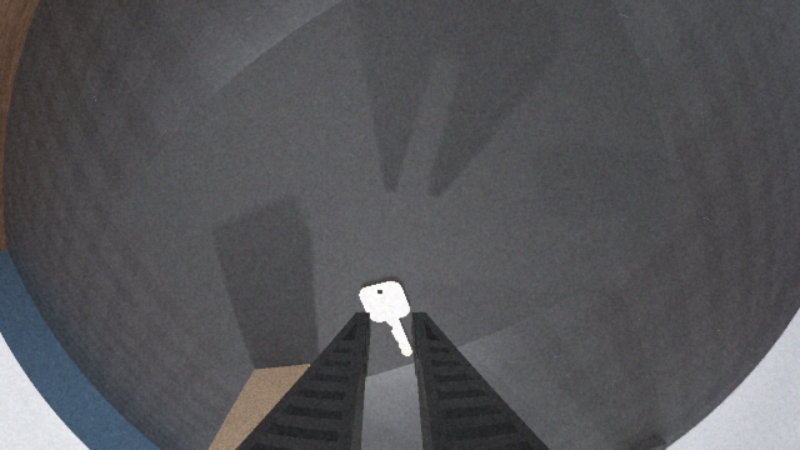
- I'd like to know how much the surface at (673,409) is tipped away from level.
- 0 deg
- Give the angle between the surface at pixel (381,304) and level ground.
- 0 deg
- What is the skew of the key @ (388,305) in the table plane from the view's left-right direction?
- 72 deg
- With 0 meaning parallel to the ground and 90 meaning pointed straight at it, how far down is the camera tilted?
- 70 deg
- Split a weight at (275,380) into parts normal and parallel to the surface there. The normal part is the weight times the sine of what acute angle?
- 0 deg
